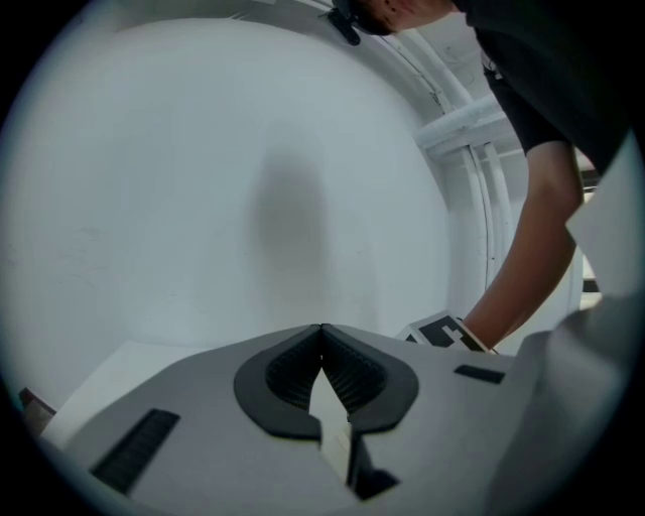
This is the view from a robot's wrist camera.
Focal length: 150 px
The spot at pixel (219, 195) is at a depth of 34.4 centimetres.
Of the spot at pixel (257, 273) and the spot at pixel (349, 194), the one nearer the lens is the spot at pixel (257, 273).
The z-distance from the camera to the spot at pixel (436, 269) is 93.9 centimetres.
As the crow flies, the spot at pixel (188, 281) to the spot at pixel (219, 195) is 23.7 centimetres.
The z-distance from the camera to the spot at pixel (304, 150) is 46.9 centimetres.
The estimated depth of the spot at pixel (188, 281) from the camera is 30.3 centimetres.
